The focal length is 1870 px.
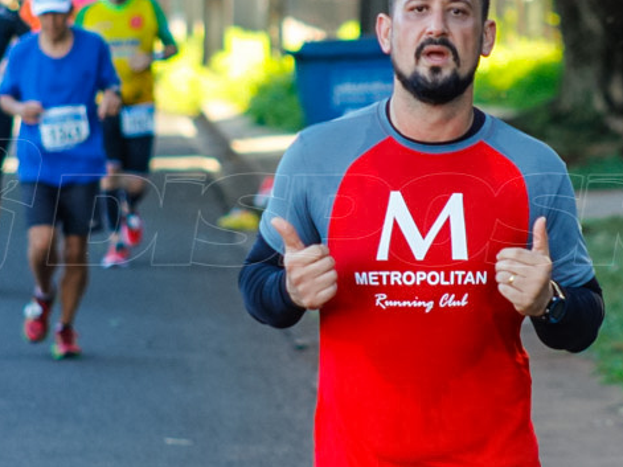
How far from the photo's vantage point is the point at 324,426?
3.85m

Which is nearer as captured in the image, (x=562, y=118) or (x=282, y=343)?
(x=282, y=343)

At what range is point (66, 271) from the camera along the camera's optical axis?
948cm

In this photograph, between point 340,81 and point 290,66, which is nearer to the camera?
point 340,81

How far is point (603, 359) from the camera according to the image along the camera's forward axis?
9.95m

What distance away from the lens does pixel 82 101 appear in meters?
9.69

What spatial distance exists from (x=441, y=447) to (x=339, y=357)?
0.90 feet

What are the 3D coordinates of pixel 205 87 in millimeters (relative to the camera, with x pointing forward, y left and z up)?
(30435, 1725, 2372)

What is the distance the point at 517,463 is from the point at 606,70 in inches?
721

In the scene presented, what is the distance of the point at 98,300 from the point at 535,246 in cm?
803

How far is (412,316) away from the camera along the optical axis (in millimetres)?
3738

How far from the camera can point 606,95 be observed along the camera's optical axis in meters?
21.6

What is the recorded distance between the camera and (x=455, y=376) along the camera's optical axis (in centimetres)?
376

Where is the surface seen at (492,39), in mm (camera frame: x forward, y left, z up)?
(3788, -370, 397)

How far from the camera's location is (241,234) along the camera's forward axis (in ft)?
46.8

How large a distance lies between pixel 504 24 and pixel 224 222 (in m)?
22.8

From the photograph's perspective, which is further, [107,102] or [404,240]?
[107,102]

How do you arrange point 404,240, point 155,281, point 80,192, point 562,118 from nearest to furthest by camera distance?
1. point 404,240
2. point 80,192
3. point 155,281
4. point 562,118

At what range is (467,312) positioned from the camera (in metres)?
3.75

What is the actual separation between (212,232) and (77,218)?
17.4ft

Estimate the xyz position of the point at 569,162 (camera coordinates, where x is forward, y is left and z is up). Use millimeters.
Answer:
(20152, -2800, 774)

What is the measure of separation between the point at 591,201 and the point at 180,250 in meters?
4.66

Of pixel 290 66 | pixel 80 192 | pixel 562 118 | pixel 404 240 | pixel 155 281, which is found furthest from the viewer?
pixel 290 66
